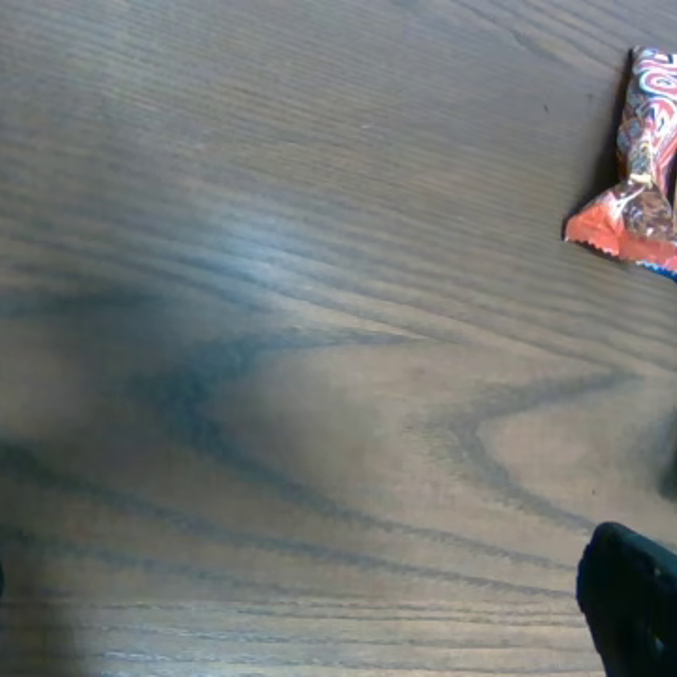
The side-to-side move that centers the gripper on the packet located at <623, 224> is 15.8 centimetres right.
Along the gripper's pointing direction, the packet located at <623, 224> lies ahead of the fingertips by 20.9 centimetres.
